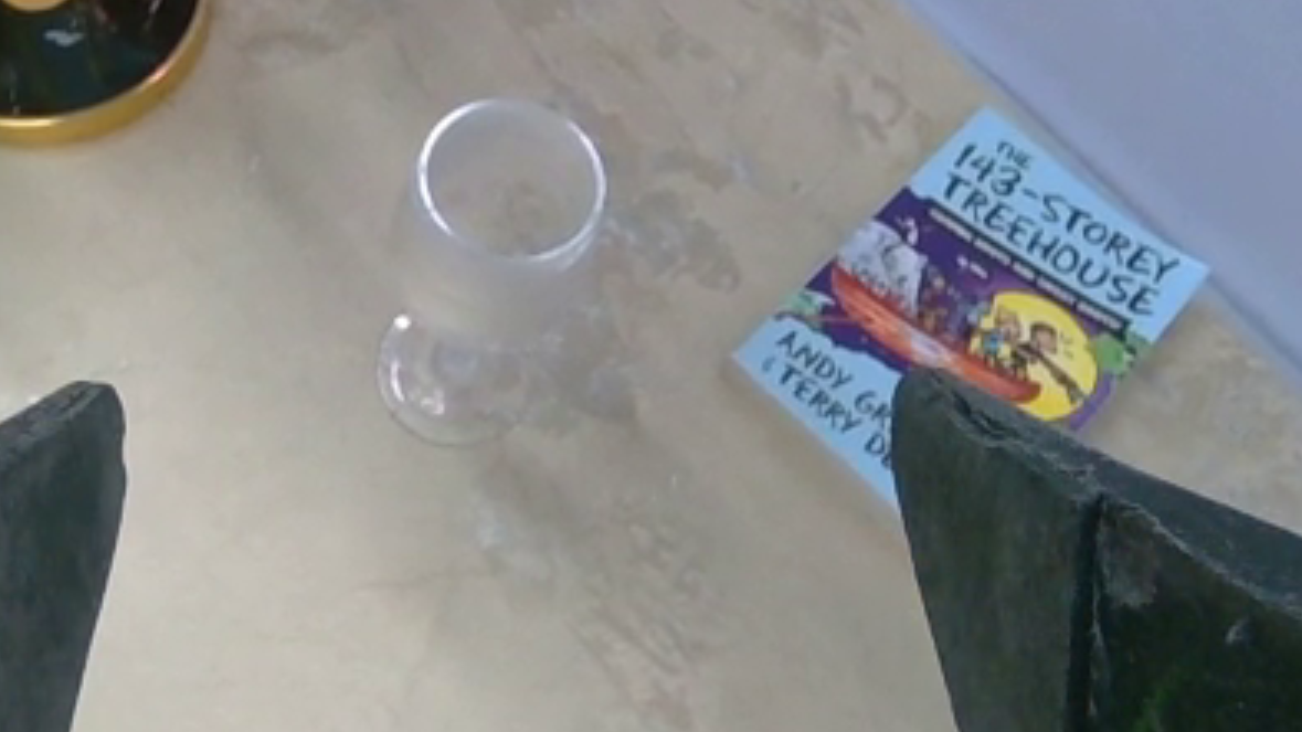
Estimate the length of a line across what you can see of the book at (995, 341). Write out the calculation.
Real size ≈ 12.7 cm
Edges: (872, 218), (1078, 424)
Apparent size = √((1078 - 872)² + (424 - 218)²) = 291 px
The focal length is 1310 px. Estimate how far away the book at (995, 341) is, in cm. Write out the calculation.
Distance = focal length × real size / apparent size = 1310 × 12.7 / 291 = 57.2 cm
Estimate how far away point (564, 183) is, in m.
0.415
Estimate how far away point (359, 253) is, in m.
0.583
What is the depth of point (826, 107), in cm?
64.9
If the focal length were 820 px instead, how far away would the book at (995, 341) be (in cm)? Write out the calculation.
Distance = focal length × real size / apparent size = 820 × 12.7 / 291 = 35.8 cm
